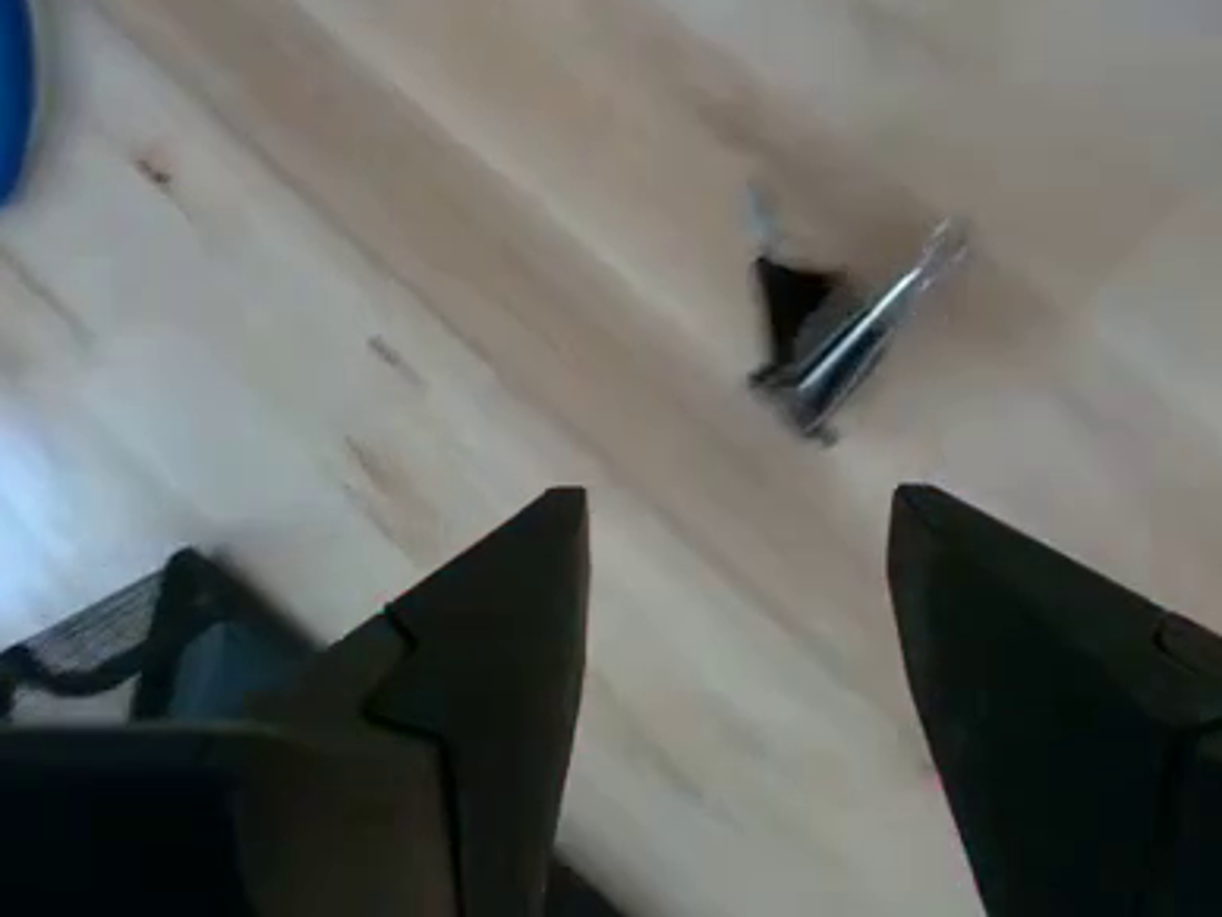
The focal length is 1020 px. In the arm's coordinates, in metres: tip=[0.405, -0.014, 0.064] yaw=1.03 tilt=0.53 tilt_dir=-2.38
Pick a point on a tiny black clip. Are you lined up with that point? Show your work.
Tiny black clip: at (851, 326)
Going straight down, the gripper lands at: (917, 401)
Gap right in the picture ≈ -0.003 m
Gap up in the picture ≈ 0.015 m
Picture right, in the arm's axes = (cos(yaw), sin(yaw)) = (cos(1.03), sin(1.03)) = (0.515, 0.857)
Picture up, in the arm's axes = (-sin(yaw), cos(yaw)) = (-0.857, 0.515)
Move = gap right × picture right + gap up × picture up = -0.003 × (0.515, 0.857) + 0.015 × (-0.857, 0.515) = (-0.014, 0.005) m
Target = tip + move = (0.405, -0.014) + (-0.014, 0.005) = (0.391, -0.009) m
Length of the move = √((-0.014)² + 0.005²) = 0.015 m
Lined up (within 0.02 m)? 0.015 < 0.02, so yes
